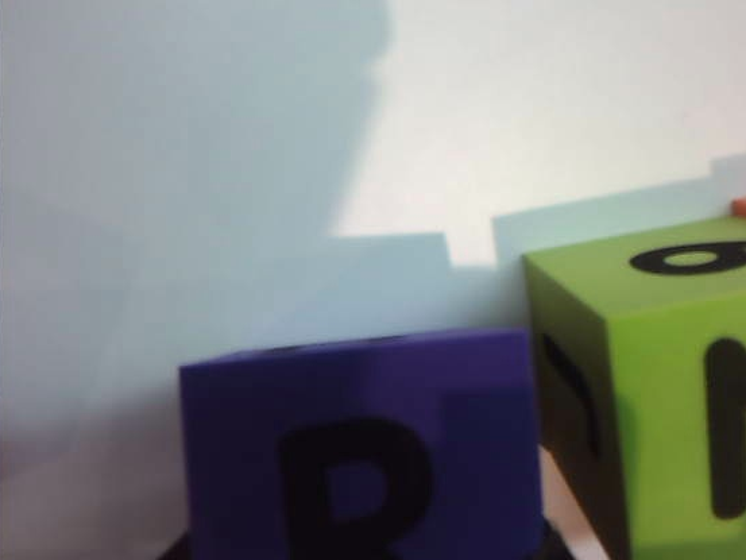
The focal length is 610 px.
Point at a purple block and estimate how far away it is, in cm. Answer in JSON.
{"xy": [364, 468], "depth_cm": 8.5}
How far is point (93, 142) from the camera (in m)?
0.12
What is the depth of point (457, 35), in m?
0.12
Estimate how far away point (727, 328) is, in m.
0.09
